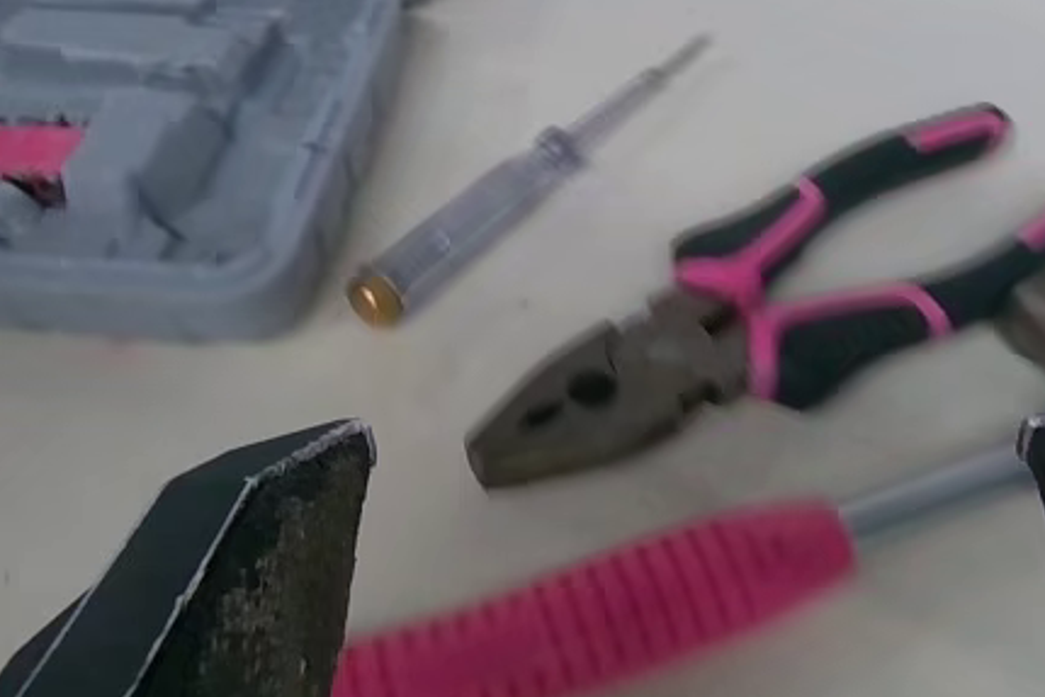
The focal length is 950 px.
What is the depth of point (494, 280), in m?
0.224
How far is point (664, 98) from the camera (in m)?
0.265
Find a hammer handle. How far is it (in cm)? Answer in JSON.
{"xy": [584, 639], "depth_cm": 15.9}
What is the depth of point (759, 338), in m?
0.195
